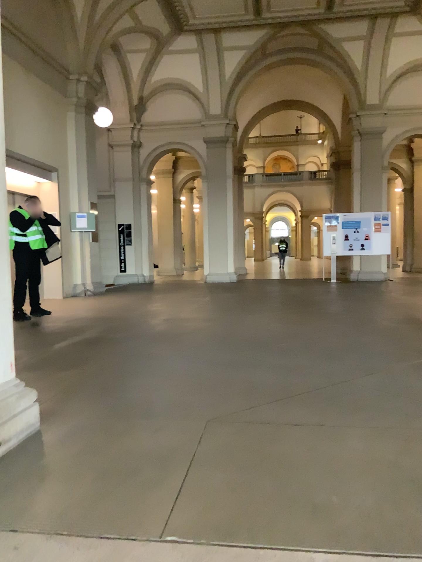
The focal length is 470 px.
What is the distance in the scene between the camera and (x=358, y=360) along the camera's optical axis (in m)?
3.66

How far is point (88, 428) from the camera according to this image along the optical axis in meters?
2.31

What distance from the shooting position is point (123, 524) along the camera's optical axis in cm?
150

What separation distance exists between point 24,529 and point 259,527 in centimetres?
75

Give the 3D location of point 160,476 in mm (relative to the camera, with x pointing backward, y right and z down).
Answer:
(-1813, -193, 783)

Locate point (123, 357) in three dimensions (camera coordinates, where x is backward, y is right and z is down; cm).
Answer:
(-382, -71, 68)

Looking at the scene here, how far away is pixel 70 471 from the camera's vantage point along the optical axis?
1.86 meters

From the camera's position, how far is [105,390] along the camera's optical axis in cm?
293

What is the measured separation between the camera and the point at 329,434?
2197 mm

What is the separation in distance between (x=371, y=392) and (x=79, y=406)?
5.65ft

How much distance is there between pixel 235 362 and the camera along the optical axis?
12.0ft

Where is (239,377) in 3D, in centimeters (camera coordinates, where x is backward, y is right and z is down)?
(-322, 20, 71)

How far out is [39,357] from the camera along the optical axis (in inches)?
149

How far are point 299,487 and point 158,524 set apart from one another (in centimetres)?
54

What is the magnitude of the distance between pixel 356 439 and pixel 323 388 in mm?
795

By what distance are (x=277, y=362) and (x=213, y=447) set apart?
1.66 metres

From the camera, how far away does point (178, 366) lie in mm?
3525
